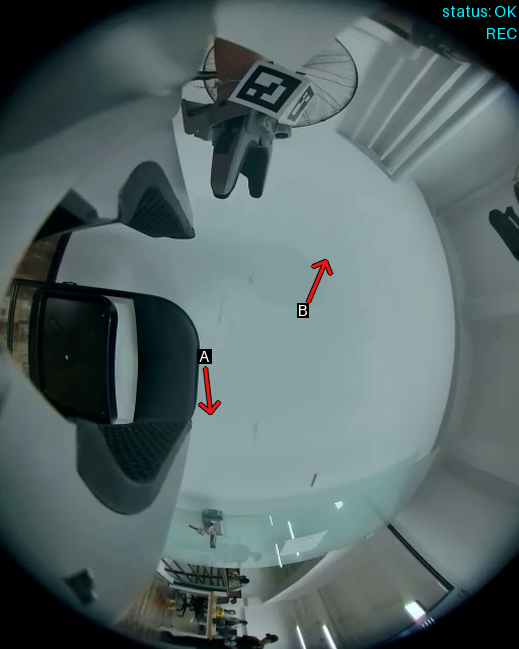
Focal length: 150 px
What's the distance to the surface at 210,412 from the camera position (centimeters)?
Along the camera's viewing axis, the surface at 210,412 is 45 centimetres out.

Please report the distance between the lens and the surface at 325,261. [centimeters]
Relative to the camera, the surface at 325,261 sits at a depth of 53 centimetres.

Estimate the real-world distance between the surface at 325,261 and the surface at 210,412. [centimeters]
The surface at 325,261 and the surface at 210,412 are 67 centimetres apart.

